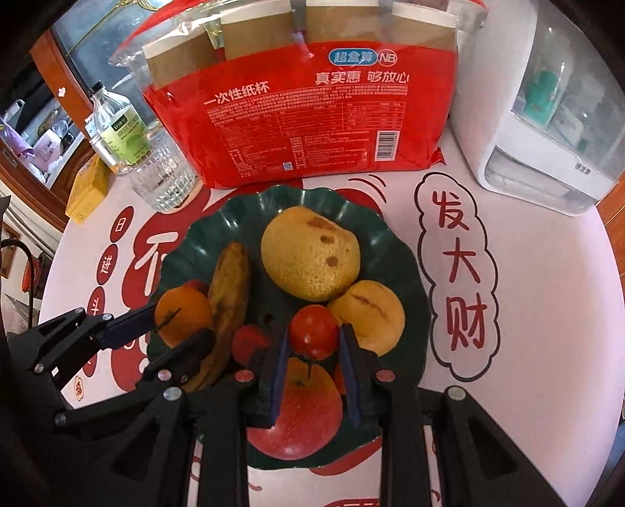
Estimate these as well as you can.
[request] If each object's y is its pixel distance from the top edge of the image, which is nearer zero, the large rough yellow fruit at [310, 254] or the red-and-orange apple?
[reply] The large rough yellow fruit
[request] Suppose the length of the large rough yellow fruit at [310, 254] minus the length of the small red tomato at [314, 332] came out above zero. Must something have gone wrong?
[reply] No
